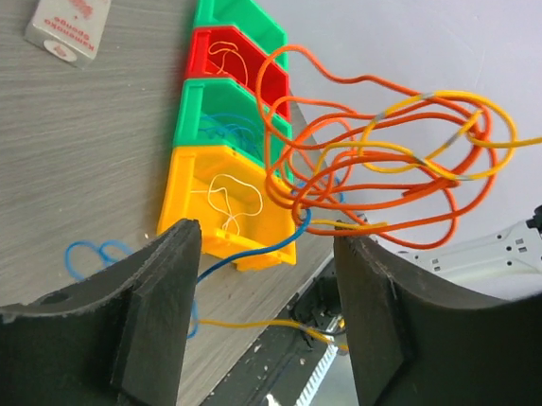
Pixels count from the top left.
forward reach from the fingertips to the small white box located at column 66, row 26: 0.32 m
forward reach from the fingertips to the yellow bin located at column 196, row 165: 0.24 m
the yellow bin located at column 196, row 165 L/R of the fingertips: left
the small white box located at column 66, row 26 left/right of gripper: left
